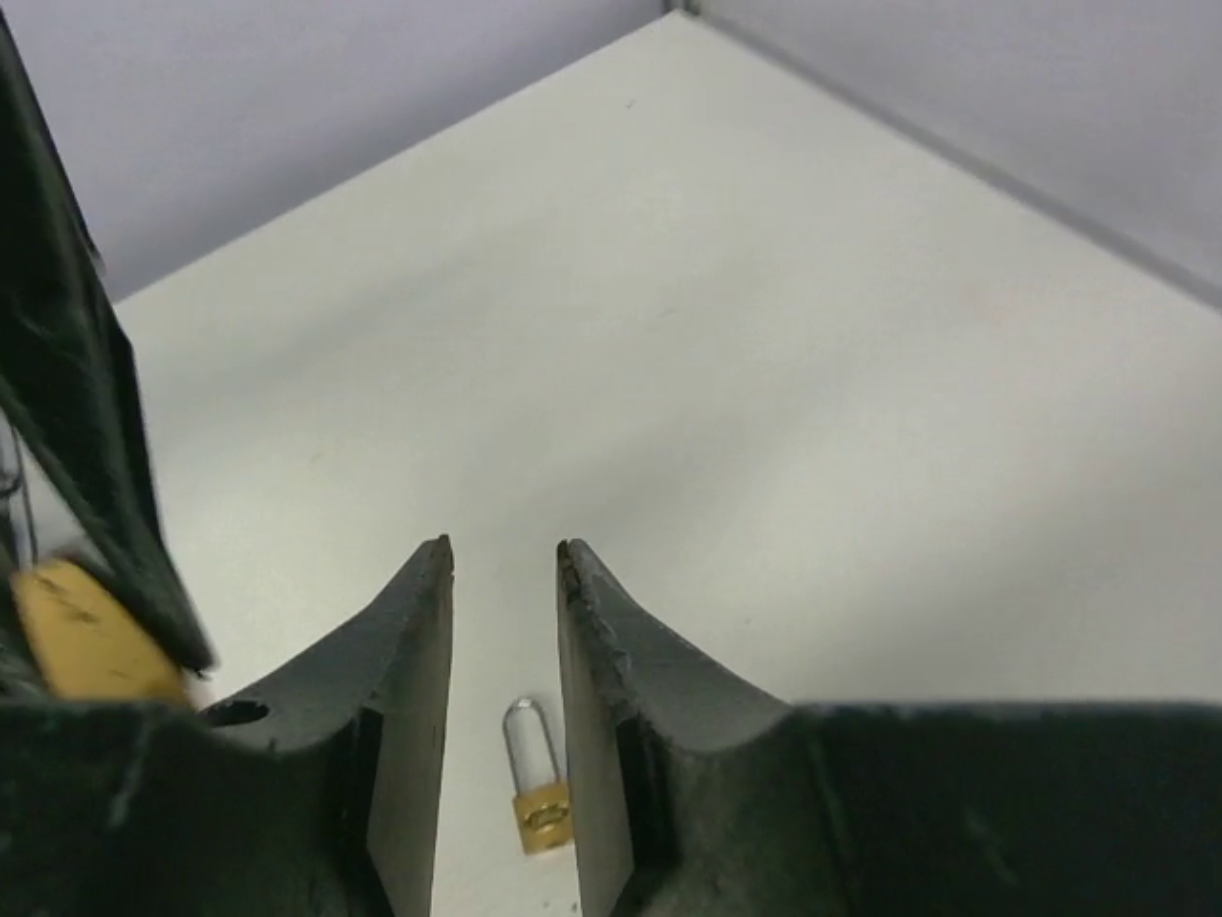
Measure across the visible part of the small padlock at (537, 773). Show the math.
Real span ≈ 7.3 cm
Edges: (528, 699), (547, 848)
Span in the image = sqrt((547 - 528)^2 + (848 - 699)^2) = 150 px
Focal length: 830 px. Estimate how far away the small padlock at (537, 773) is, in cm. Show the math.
Distance = focal length * real span / span in the image = 830 * 7.3 / 150 = 40.4 cm
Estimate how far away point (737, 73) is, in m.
0.717
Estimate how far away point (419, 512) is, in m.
0.520
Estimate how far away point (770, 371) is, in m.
0.523
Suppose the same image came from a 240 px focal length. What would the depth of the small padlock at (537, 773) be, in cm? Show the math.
Distance = focal length * real span / span in the image = 240 * 7.3 / 150 = 11.7 cm
